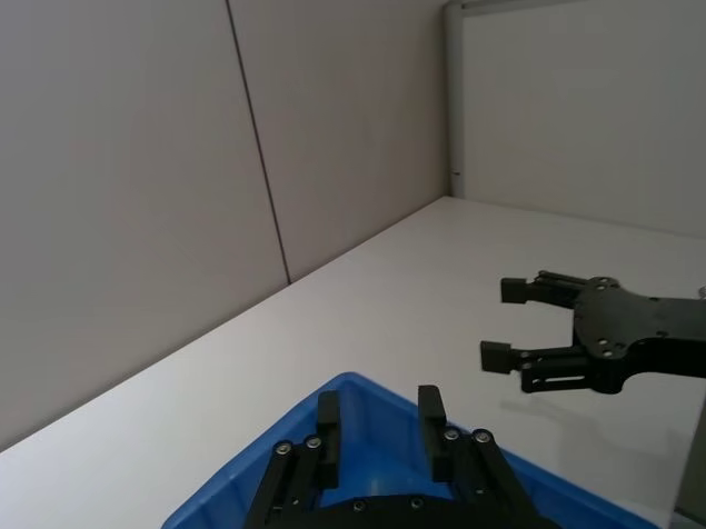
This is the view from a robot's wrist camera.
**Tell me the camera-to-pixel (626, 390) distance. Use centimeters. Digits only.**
40.2

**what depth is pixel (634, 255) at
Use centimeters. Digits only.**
61.5

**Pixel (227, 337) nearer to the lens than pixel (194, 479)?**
No.

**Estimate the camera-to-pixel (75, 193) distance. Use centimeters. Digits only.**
42.1

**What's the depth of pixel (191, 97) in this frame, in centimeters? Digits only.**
48.3

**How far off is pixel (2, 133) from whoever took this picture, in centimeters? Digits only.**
37.1

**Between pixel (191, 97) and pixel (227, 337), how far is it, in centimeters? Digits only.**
28.3

